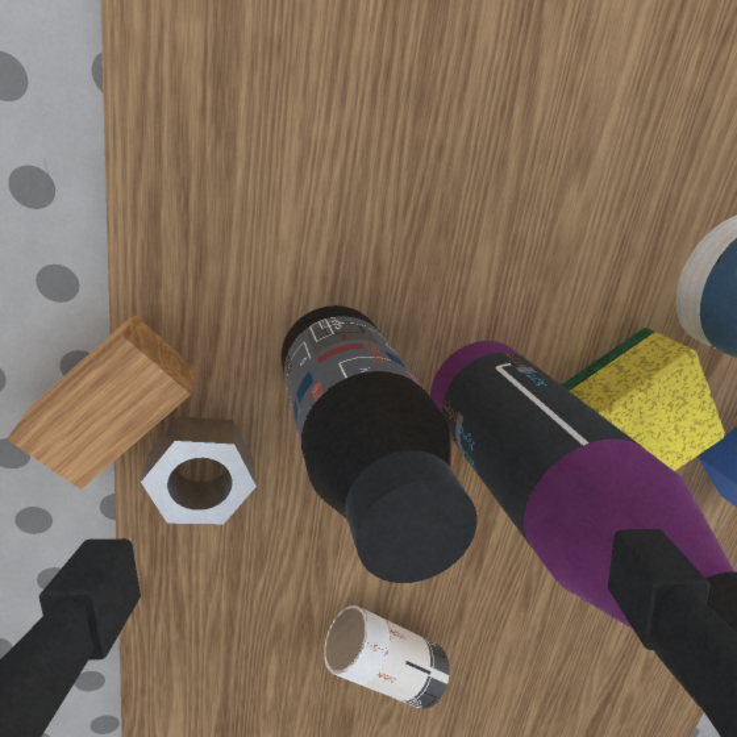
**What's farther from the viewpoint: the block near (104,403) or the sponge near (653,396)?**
the sponge

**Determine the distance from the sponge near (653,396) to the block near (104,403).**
0.223 m

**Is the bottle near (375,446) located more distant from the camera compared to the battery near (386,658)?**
no

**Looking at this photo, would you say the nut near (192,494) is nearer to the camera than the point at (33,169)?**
no

